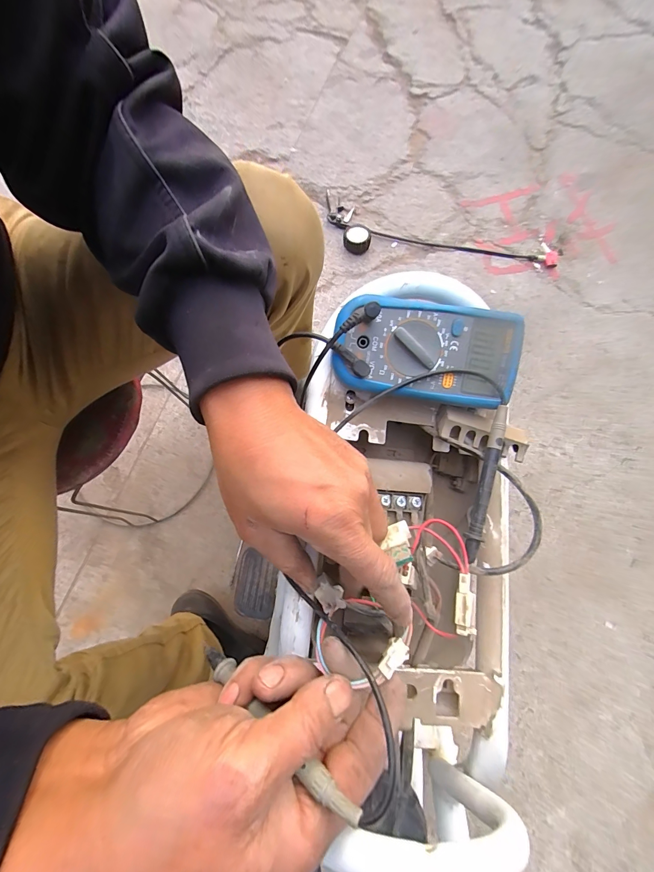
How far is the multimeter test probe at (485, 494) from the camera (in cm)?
23.3
